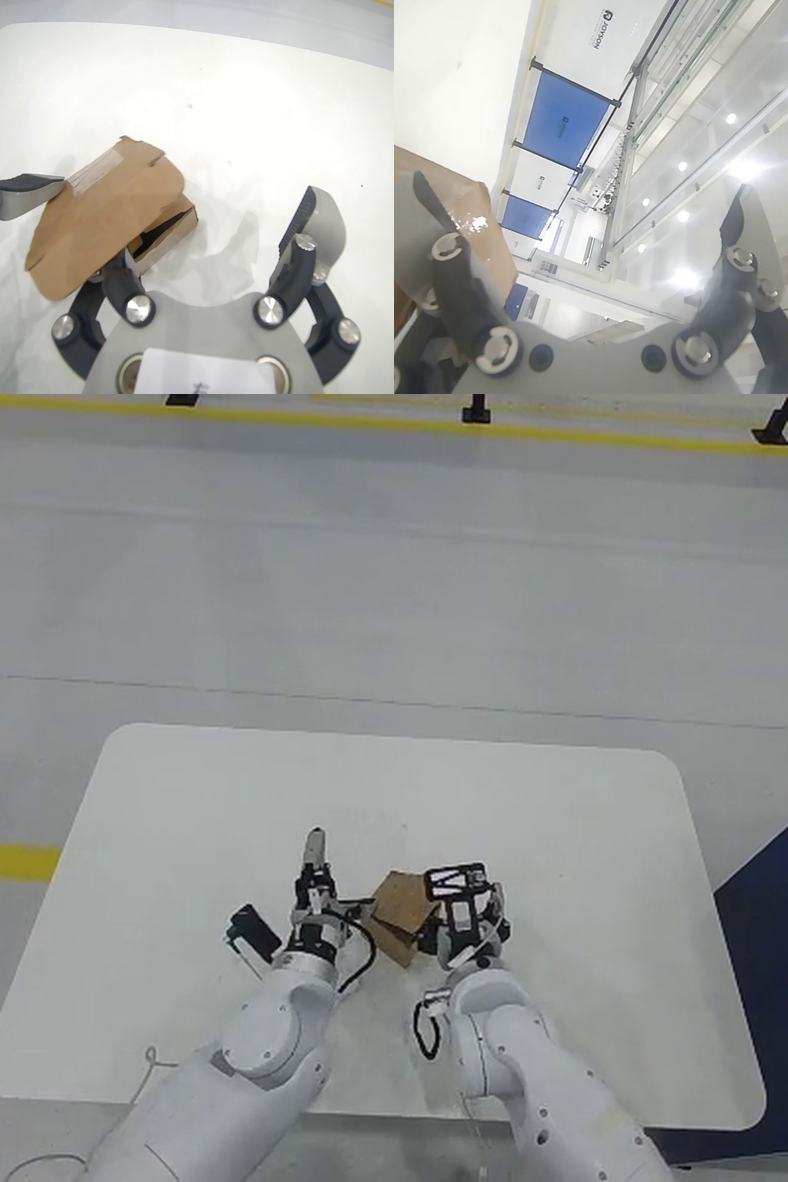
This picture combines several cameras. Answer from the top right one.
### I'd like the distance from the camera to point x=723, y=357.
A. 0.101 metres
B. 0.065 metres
B. 0.065 metres

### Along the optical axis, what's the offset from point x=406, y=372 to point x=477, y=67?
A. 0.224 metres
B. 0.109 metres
A. 0.224 metres

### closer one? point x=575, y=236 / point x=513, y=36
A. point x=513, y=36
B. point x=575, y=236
A. point x=513, y=36

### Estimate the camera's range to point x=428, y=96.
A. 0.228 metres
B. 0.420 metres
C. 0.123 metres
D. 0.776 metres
A. 0.228 metres

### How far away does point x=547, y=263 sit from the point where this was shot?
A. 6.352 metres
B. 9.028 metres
A. 6.352 metres

